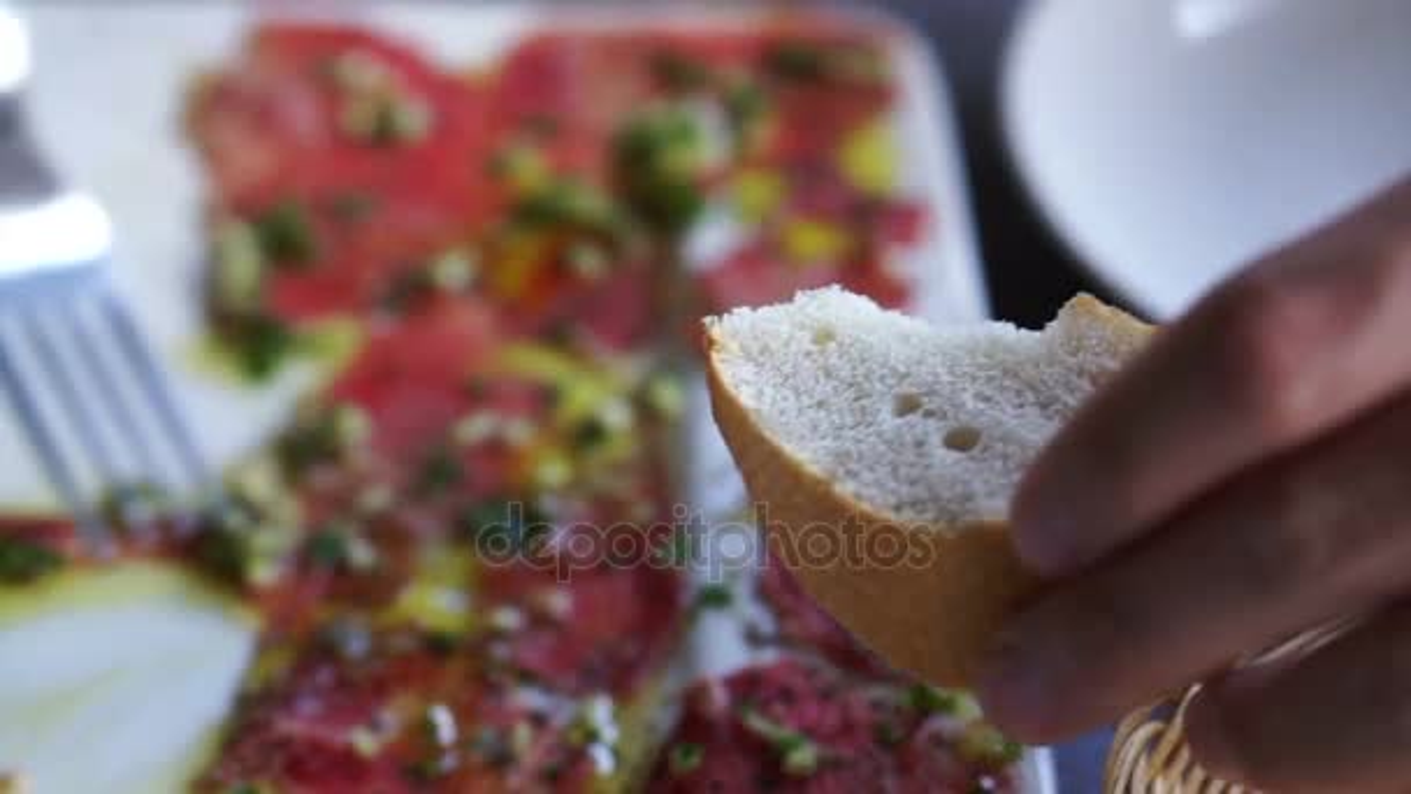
The distance from the camera to the piece of white bread comes out to 0.328 m.
The distance from the camera to the fork tine at (x=154, y=388) comes out to 0.449 m.
The distance from the camera to pixel (x=957, y=73) comes out to 0.558 m.
The distance from the camera to pixel (x=275, y=437) comes out to 0.454 m.
The distance from the camera to pixel (x=1133, y=45) comes out to 0.503 m.
